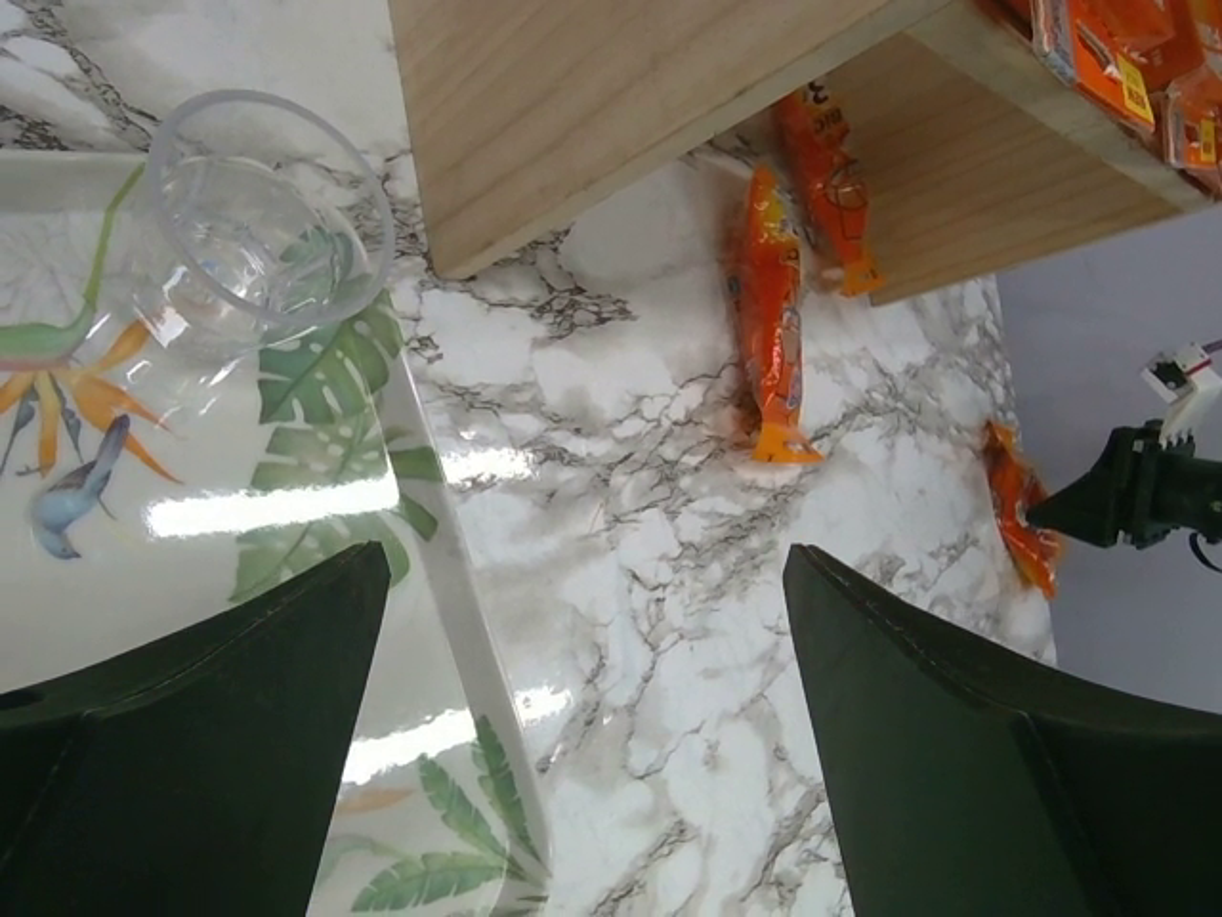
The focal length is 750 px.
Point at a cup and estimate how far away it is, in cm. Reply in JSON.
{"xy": [256, 213], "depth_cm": 24.5}
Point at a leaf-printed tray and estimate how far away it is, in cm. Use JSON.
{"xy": [287, 516], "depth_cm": 25.6}
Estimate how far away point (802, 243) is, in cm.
52.3
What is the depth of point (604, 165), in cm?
23.8
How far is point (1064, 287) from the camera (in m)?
0.773
